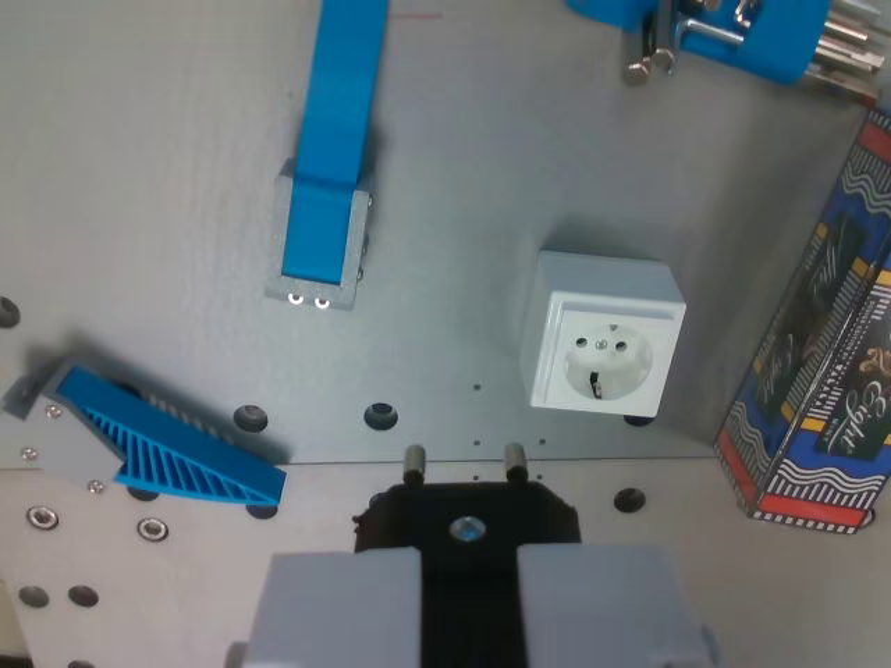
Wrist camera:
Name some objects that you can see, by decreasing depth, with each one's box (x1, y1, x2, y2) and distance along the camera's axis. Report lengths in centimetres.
1. blue ribbed plastic part: [57, 367, 285, 505], 42.2 cm
2. blue metal clamp device: [0, 360, 285, 507], 40.4 cm
3. white power socket: [521, 252, 686, 418], 39.3 cm
4. blue metal clamp device: [567, 0, 890, 107], 34.9 cm
5. blue ribbed plastic part: [281, 0, 388, 285], 34.6 cm
6. blue ribbed plastic part: [565, 0, 831, 85], 34.3 cm

